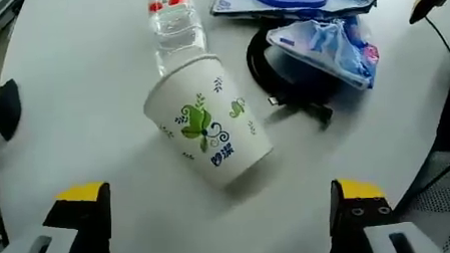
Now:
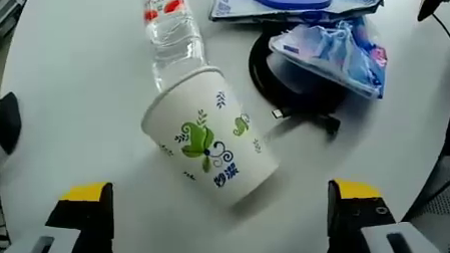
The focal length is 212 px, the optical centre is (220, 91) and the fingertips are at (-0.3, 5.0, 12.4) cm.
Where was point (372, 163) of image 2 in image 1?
[364, 152]
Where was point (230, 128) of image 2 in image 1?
[226, 110]
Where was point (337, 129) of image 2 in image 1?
[330, 117]
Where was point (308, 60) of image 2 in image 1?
[302, 52]
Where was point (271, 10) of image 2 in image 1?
[269, 7]
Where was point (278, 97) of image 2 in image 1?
[273, 87]
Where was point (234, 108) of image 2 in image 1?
[230, 93]
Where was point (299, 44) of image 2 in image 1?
[294, 37]
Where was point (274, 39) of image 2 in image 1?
[271, 32]
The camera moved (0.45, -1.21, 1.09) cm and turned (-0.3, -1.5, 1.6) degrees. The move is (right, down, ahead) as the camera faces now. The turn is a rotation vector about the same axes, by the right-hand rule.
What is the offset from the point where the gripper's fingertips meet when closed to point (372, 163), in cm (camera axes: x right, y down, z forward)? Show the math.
Match in image 1: (364, 152)
Lens distortion: too large to triangulate
Depth ≈ 15.1 cm
Right of the camera ≈ 14.1 cm
Down from the camera ≈ 6.7 cm
From the fingertips = (right, down, depth) − fingertips = (14.1, 6.7, 15.1) − (-0.3, 5.0, 12.4) = (14.4, 1.7, 2.7) cm
Between the fingers? no
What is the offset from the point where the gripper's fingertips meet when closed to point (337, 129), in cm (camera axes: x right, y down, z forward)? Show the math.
Match in image 1: (330, 117)
Lens distortion: too large to triangulate
Depth ≈ 15.7 cm
Right of the camera ≈ 9.8 cm
Down from the camera ≈ 3.2 cm
From the fingertips = (right, down, depth) − fingertips = (9.8, 3.2, 15.7) − (-0.3, 5.0, 12.4) = (10.1, -1.8, 3.3) cm
Between the fingers? no
